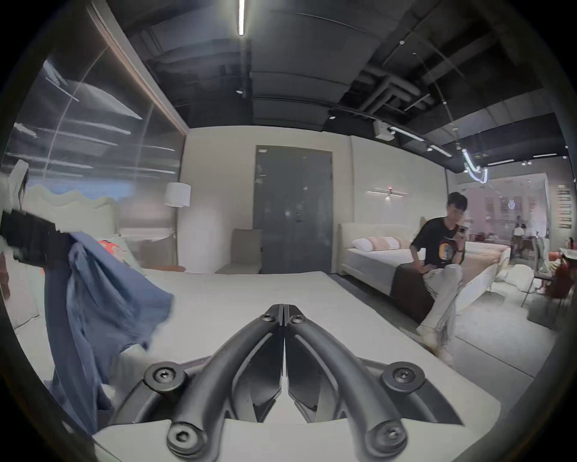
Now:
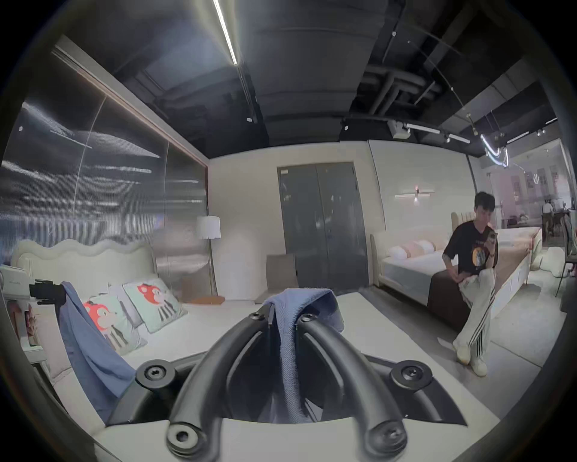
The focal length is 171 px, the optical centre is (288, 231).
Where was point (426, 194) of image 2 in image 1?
[399, 195]
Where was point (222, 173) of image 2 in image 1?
[200, 144]
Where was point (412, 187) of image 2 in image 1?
[385, 187]
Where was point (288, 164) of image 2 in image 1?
[268, 144]
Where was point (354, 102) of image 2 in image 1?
[345, 96]
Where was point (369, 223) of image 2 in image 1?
[338, 214]
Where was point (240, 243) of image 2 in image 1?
[207, 216]
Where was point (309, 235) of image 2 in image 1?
[278, 216]
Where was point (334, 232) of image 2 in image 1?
[303, 217]
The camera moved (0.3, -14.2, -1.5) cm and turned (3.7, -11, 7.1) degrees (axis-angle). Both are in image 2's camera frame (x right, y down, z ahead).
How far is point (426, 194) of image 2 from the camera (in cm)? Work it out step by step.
In image 1: (399, 195)
Lens distortion: too large to triangulate
Depth ≈ 281.7 cm
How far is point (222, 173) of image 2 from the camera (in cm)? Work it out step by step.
In image 1: (200, 144)
Lens distortion: too large to triangulate
Depth ≈ 301.5 cm
